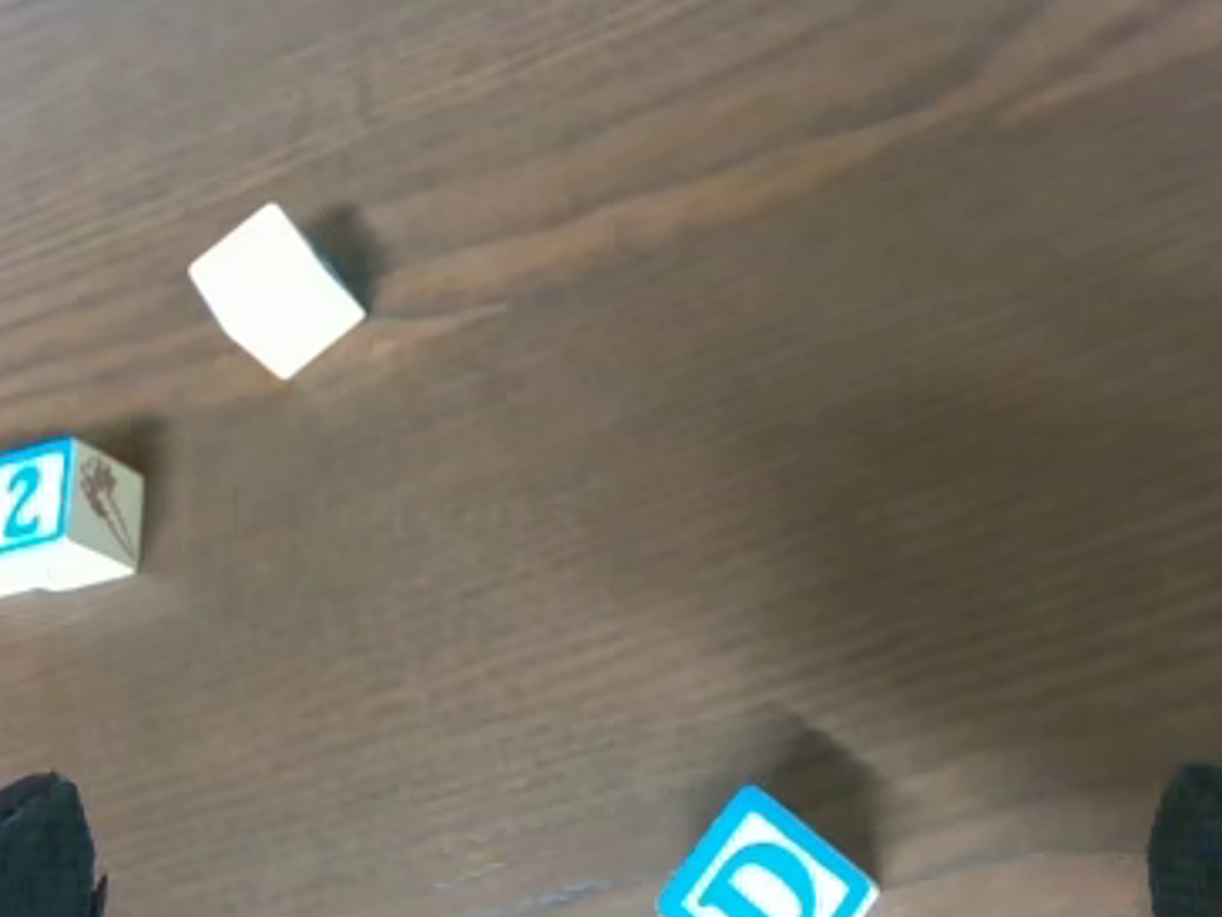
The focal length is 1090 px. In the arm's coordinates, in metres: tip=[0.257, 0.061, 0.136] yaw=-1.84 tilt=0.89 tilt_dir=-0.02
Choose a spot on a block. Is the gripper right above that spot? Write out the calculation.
Block: at (767, 898)
Spot straight below the gripper: (789, 906)
Gap right in the picture ≈ -0.005 m
Gap up in the picture ≈ 0.002 m
Picture right, in the arm's axes = (cos(yaw), sin(yaw)) = (cos(-1.84), sin(-1.84)) = (-0.266, -0.964)
Picture up, in the arm's axes = (-sin(yaw), cos(yaw)) = (0.964, -0.266)
Move = gap right · picture right + gap up · picture up = -0.005 · (-0.266, -0.964) + 0.002 · (0.964, -0.266) = (0.003, 0.004) m
Goal = tip + move = (0.257, 0.061) + (0.003, 0.004) = (0.260, 0.065) m
Length of the move = √(0.003² + 0.004²) = 0.005 m
Lined up (within 0.02 m)? 0.005 < 0.02, so yes
